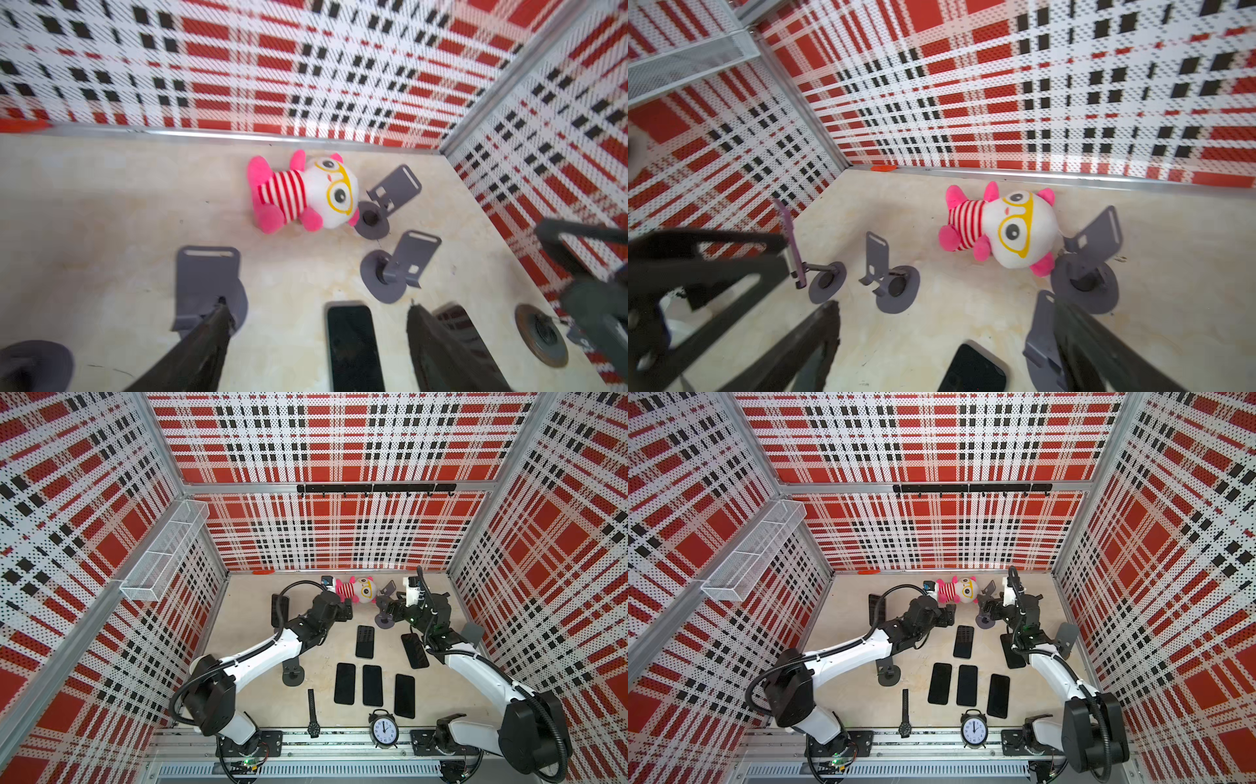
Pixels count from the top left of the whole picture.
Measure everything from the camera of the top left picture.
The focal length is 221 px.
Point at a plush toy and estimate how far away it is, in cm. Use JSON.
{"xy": [305, 193], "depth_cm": 35.0}
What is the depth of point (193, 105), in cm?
44.9
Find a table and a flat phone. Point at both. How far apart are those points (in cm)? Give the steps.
Table: at (101, 220), depth ≈ 30.7 cm
Flat phone: at (353, 346), depth ≈ 30.2 cm
Difference across the image ≈ 38.5 cm
Depth difference = 30.7 - 30.2 = 0.5 cm
Distance = √(difference across the image² + depth difference²) = √(38.5² + 0.5²) = 38.5 cm
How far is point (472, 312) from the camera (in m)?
0.390
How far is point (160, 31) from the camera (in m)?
0.342
